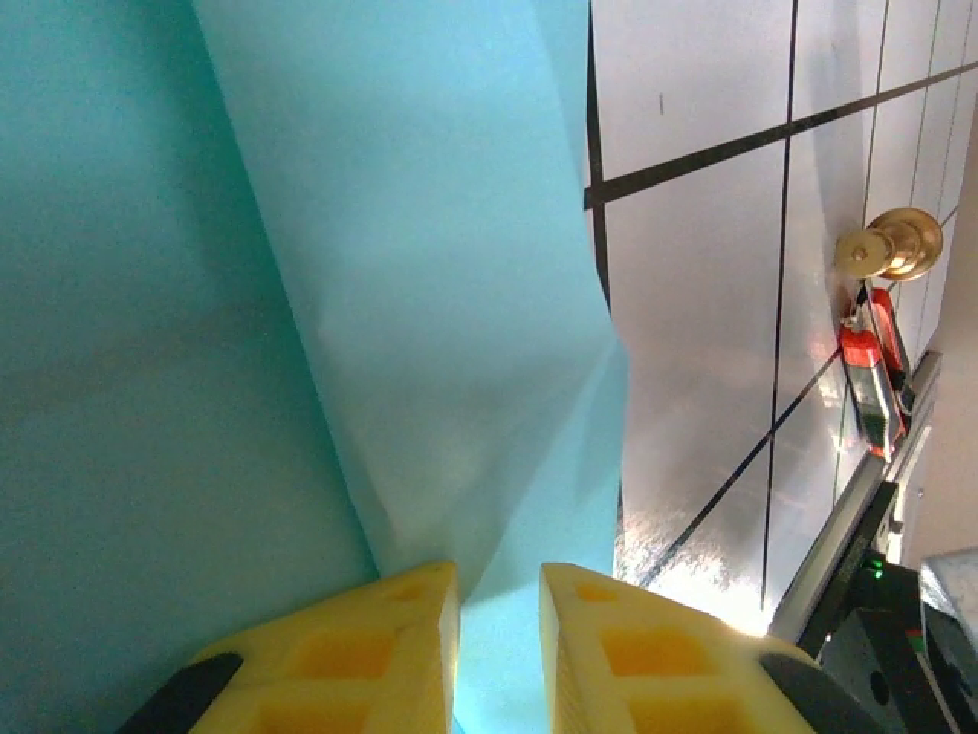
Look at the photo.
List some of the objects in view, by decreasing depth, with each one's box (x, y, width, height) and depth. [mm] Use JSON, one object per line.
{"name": "red and gray clamp", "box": [840, 283, 74, 180], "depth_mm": 260}
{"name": "brass knob", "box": [834, 208, 109, 73], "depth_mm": 237}
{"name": "light blue cloth", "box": [196, 0, 429, 734], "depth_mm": 79}

